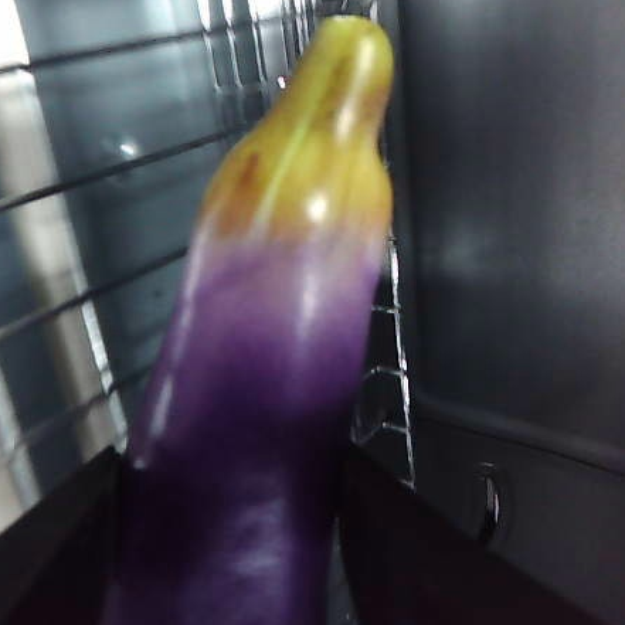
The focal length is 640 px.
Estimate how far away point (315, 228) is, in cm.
10.1
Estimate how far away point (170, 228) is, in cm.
22.6
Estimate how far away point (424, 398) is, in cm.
30.5
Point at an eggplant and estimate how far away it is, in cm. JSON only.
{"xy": [269, 386], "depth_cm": 10.0}
